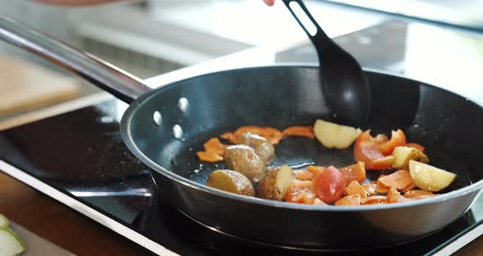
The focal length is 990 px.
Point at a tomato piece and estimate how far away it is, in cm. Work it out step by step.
Location: (372, 151)
Opposite edges: (358, 136), (385, 168)
Size in the image = √((385 − 358)² + (168 − 136)²) = 42 px
Real size ≈ 3.5 cm
Depth = focal length × real size ÷ size in the image = 990 × 3.5 ÷ 42 = 82.5 cm
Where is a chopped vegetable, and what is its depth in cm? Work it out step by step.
Location: (231, 182)
Opposite edges: (209, 176), (254, 189)
Size in the image = √((254 − 209)² + (189 − 176)²) = 47 px
Real size ≈ 3.5 cm
Depth = focal length × real size ÷ size in the image = 990 × 3.5 ÷ 47 = 73.7 cm
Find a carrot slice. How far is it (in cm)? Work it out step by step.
Location: (261, 132)
Opposite edges: (235, 130), (282, 135)
Size in the image = √((282 − 235)² + (135 − 130)²) = 47 px
Real size ≈ 4.3 cm
Depth = focal length × real size ÷ size in the image = 990 × 4.3 ÷ 47 = 90.6 cm
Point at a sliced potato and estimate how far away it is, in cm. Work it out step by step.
Location: (430, 176)
Opposite edges: (409, 170), (451, 182)
Size in the image = √((451 − 409)² + (182 − 170)²) = 44 px
Real size ≈ 3.4 cm
Depth = focal length × real size ÷ size in the image = 990 × 3.4 ÷ 44 = 76.5 cm
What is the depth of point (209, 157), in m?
0.835
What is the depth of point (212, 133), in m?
0.885
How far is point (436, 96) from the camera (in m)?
0.856
